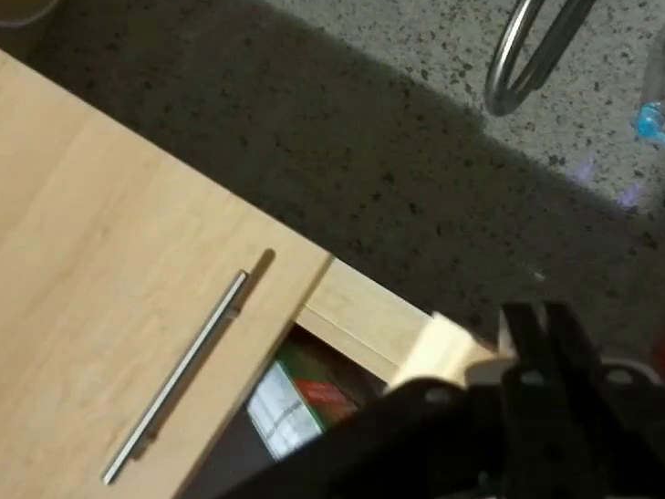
Depth check: which is nearer the camera, pixel column 124, row 4 or pixel column 5, row 196?
Answer:
pixel column 5, row 196
Let me check the distance from pixel column 5, row 196 to pixel column 555, row 215. Give it in centimetres. A rough figure will do. Number only.
Answer:
61
Which of pixel column 112, row 79 and pixel column 301, row 269 is at the greater distance from the camera?
Answer:
pixel column 112, row 79
Can you tell me which is farther away, pixel column 446, row 129 or pixel column 132, row 69?
Answer:
pixel column 132, row 69
At what distance from the camera does pixel column 555, row 215 appear (centimetres)? A rough figure will do. Number only.
Answer:
83
Based on this photo, what's the distance between pixel column 132, row 69 and pixel column 124, row 4 (centimetres)? A rough figure will do. Number only.
Answer:
11
